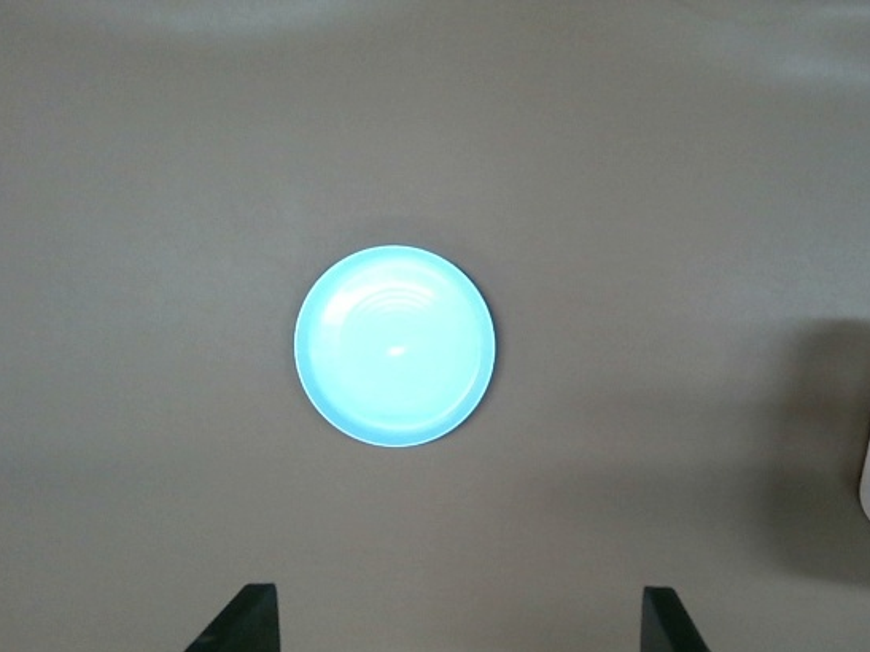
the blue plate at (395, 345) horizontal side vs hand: Left
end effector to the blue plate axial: 424 millimeters
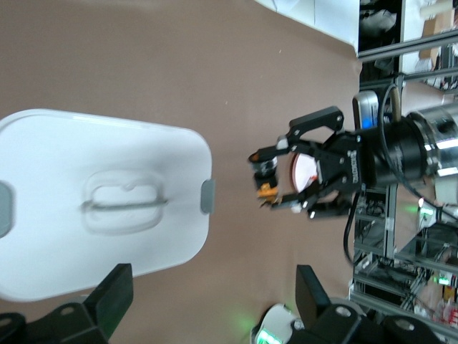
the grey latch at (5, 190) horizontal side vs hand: Left
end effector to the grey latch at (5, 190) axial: 147 millimeters
